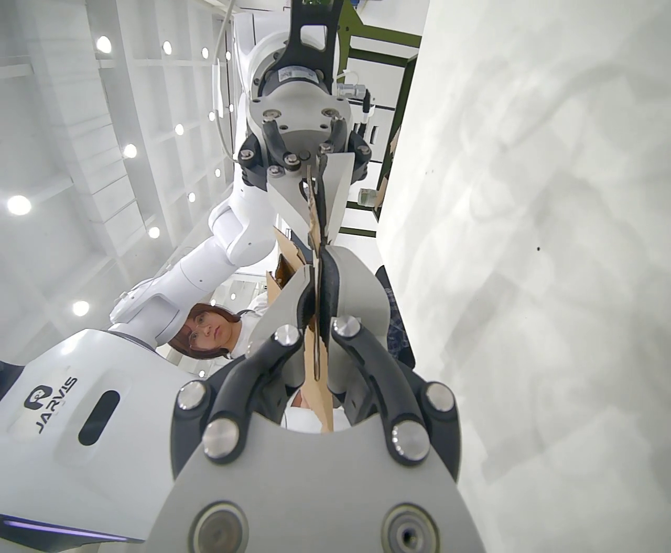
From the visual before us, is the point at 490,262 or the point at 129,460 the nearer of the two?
the point at 490,262

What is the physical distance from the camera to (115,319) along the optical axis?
47.4 cm

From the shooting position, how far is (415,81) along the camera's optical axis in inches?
18.87

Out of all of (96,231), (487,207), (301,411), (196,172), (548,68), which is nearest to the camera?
(548,68)

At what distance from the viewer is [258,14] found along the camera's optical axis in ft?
0.69

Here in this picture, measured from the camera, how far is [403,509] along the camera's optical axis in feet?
0.15

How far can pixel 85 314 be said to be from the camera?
3.59m

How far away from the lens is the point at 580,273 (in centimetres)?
15.6

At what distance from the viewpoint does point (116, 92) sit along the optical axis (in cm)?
382.4

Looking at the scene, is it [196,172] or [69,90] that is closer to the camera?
[69,90]

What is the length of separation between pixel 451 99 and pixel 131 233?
17.637 ft

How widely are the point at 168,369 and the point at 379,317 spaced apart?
44.3 cm

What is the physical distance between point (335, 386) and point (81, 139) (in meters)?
5.22

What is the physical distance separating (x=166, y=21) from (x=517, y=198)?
22.596 feet

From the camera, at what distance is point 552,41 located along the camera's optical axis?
176 mm

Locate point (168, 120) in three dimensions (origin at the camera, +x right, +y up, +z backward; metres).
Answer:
(-3.164, 2.857, -4.764)

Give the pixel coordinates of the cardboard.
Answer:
(315, 335)

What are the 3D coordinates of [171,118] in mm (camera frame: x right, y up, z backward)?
(-3156, 2928, -4832)
